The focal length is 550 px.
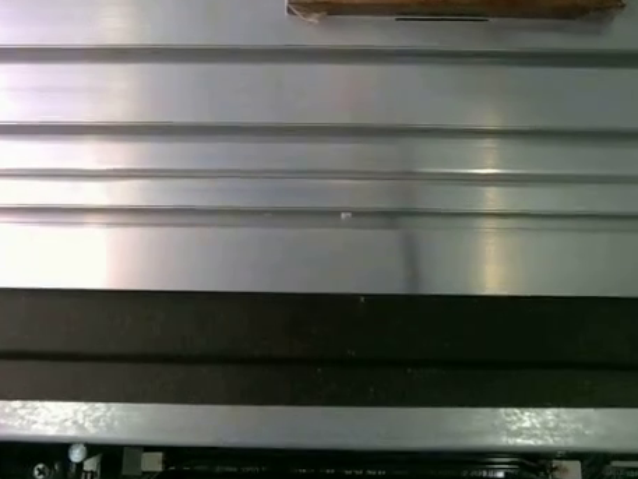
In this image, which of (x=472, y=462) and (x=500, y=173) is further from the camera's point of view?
(x=500, y=173)

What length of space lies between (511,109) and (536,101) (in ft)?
0.043

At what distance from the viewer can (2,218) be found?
246 millimetres

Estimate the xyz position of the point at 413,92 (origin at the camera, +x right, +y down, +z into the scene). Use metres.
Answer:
(0.045, -0.069, 0.265)

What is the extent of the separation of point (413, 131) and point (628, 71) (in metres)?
0.109

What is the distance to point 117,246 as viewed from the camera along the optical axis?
24.7 cm

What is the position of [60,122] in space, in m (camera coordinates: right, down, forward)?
(-0.122, -0.056, 0.254)

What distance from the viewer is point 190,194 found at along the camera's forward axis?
9.95 inches

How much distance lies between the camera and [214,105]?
0.852 ft

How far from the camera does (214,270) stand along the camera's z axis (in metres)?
0.248

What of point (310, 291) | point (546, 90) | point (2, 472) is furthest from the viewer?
point (546, 90)

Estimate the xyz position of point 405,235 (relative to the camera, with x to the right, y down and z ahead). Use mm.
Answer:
(39, -2, 255)

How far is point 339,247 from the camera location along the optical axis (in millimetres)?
253

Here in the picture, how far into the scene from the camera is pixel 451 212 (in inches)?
10.15

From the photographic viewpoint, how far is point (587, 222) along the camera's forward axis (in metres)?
0.261

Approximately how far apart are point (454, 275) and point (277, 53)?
133 mm

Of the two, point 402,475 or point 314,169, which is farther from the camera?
point 314,169

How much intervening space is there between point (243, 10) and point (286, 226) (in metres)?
0.109

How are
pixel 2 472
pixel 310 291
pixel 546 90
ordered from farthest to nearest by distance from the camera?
pixel 546 90 → pixel 310 291 → pixel 2 472

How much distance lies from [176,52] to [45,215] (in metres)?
0.099

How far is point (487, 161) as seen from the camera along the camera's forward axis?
0.262 meters

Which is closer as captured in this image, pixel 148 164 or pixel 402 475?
pixel 402 475

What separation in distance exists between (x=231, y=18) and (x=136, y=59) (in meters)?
0.050
